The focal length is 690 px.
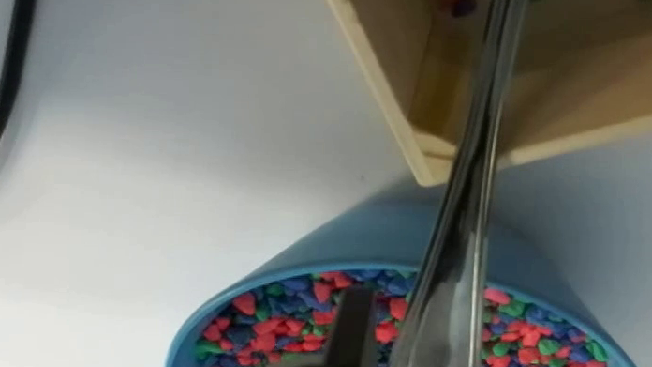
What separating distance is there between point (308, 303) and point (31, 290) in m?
0.167

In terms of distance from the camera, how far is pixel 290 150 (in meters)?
0.261

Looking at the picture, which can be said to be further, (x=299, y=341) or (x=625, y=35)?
(x=299, y=341)

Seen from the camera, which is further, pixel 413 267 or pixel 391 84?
pixel 413 267

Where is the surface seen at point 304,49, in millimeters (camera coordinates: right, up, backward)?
(-6, 44, -234)

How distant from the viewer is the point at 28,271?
33.6 centimetres

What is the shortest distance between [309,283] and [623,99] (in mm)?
120

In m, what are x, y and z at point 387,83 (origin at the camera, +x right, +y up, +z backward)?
(0.015, 0.024, -0.164)

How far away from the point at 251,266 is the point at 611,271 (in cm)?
15.2

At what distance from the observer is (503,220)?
0.849ft

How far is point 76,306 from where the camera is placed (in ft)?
1.134

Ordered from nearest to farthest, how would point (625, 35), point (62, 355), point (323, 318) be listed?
point (625, 35) → point (323, 318) → point (62, 355)

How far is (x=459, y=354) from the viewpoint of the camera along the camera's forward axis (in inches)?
6.85

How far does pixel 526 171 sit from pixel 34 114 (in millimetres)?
183

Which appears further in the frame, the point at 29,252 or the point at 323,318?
the point at 29,252

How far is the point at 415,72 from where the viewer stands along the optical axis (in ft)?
0.609

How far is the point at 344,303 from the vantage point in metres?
0.145

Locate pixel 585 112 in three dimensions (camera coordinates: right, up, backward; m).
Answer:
(0.066, 0.018, -0.168)

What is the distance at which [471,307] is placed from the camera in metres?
0.171

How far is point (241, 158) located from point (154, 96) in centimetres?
3.7

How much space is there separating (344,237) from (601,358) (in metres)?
0.103

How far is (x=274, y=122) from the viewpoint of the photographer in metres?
0.255

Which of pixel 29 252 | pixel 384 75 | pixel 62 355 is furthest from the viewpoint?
pixel 62 355
